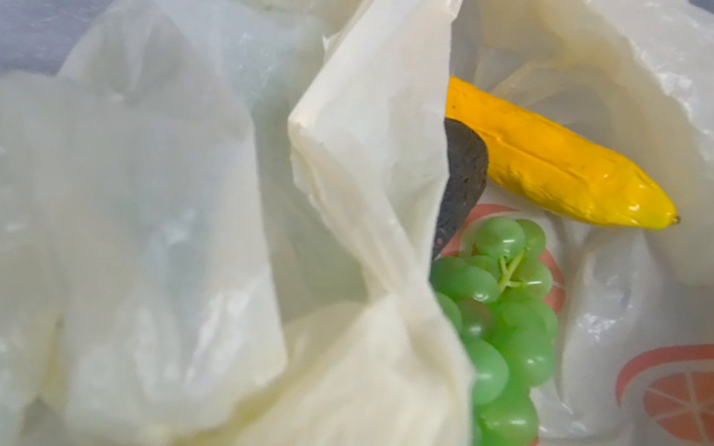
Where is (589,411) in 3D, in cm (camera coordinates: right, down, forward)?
(8.7, 7.1, 22.2)

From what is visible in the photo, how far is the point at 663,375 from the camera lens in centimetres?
23.0

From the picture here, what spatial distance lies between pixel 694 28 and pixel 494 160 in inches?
2.90

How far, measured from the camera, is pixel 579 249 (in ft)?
0.826

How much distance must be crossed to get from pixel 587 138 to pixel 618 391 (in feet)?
0.320

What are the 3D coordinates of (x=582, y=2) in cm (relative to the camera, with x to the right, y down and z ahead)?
(7.7, -7.5, 21.0)

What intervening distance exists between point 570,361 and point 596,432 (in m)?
0.026

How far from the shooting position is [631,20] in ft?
0.688

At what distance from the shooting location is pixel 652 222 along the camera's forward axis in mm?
222

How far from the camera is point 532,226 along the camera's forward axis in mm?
238

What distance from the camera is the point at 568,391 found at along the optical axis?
22.3 centimetres

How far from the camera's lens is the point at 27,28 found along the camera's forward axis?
0.218 meters

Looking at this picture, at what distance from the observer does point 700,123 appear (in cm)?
21.0

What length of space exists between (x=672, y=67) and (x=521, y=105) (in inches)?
2.04

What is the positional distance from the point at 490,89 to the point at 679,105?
0.220 ft

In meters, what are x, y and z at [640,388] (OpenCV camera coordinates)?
(0.107, 0.063, 0.229)

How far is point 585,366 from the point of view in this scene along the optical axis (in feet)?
0.754
